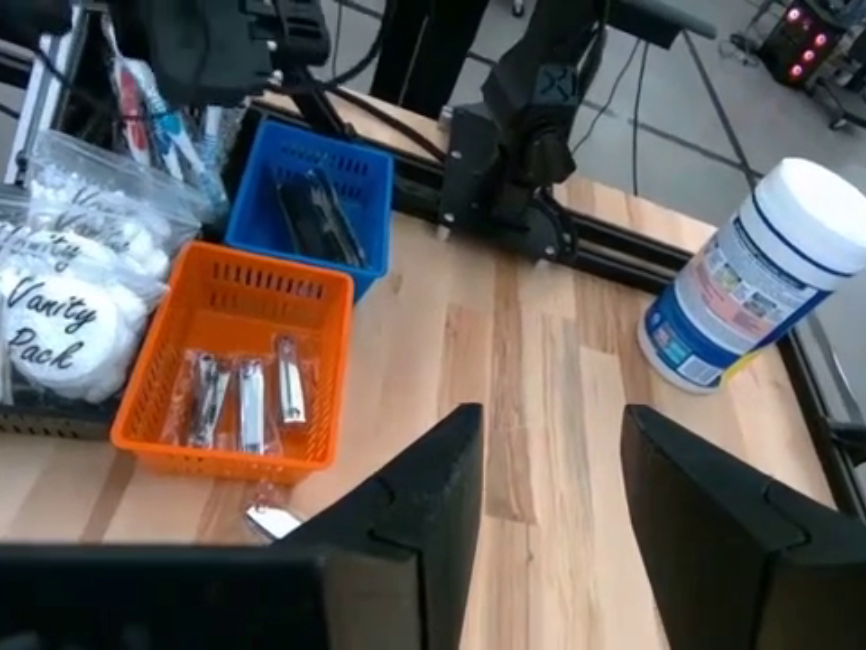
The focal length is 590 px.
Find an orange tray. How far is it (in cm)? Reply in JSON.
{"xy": [242, 298], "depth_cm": 41.7}
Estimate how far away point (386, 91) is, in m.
0.997
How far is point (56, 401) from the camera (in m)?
0.326
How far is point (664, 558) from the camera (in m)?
0.085
